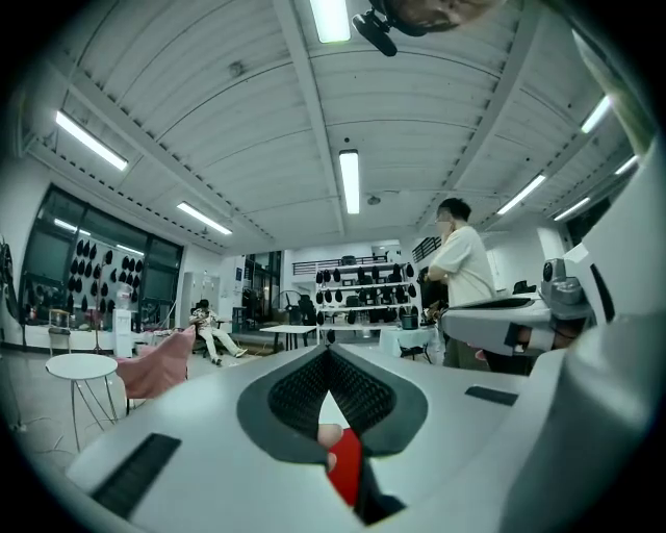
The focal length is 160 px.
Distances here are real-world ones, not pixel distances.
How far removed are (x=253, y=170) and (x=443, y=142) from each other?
8.374 ft

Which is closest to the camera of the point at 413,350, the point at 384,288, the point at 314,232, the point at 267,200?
the point at 413,350

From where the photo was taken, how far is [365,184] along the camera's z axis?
2.303 metres

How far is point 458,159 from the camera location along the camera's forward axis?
161.2 centimetres

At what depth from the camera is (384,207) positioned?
9.603 feet

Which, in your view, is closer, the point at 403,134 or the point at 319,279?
the point at 403,134

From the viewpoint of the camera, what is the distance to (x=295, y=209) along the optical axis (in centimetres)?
288.8

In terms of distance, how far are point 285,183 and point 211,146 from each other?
1.149m

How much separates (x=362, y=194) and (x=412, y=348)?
2.509 m

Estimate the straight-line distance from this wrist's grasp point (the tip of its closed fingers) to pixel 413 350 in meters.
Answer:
2.396

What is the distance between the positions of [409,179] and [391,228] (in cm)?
167.6

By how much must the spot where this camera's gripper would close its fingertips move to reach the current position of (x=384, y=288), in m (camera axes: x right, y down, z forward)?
(1.101, 0.393, 2.933)

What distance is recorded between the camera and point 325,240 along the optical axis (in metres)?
3.953

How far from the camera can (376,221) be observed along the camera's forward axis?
3.440m

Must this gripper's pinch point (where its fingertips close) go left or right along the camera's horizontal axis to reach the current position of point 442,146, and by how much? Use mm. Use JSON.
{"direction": "right", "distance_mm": 1455}

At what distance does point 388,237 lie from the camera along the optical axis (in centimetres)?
372.8

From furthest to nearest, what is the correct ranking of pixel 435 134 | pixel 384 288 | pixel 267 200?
pixel 384 288 > pixel 267 200 > pixel 435 134

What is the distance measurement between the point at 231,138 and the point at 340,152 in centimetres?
128.0

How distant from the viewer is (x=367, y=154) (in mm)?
1737

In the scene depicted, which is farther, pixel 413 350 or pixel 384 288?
pixel 384 288

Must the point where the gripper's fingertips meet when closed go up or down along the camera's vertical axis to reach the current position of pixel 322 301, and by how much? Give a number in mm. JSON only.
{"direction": "down", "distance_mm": 633}

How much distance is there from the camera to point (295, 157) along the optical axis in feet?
5.740

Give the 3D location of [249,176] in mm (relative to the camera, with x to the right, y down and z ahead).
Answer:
(-1160, -1312, 1952)

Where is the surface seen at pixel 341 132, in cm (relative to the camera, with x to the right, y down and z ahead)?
(14.0, -150.1, 143.9)

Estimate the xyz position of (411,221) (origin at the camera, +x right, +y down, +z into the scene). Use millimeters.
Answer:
(1967, -1093, 3433)

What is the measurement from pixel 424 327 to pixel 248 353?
3444mm

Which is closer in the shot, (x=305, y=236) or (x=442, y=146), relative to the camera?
(x=442, y=146)
